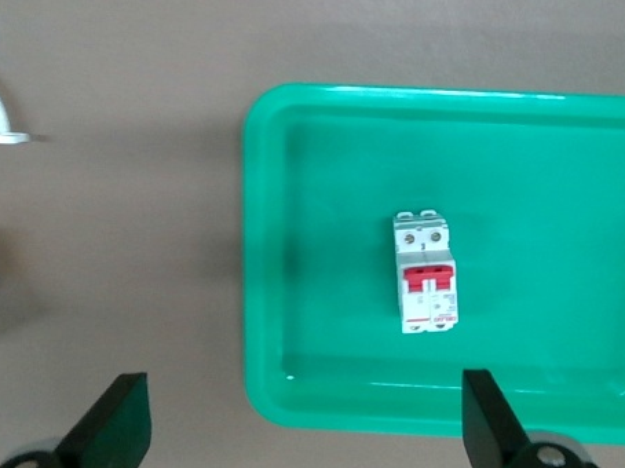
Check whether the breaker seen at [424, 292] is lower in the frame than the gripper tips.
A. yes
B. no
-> B.
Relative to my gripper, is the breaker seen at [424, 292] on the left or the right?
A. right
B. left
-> A.
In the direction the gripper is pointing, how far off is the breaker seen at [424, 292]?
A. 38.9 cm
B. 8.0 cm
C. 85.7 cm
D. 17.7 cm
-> D.
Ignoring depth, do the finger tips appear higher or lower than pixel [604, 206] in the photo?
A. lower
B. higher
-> A.
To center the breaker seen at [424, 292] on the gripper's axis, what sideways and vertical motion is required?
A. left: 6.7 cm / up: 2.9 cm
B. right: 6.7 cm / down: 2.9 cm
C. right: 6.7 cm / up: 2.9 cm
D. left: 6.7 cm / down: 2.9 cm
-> B.
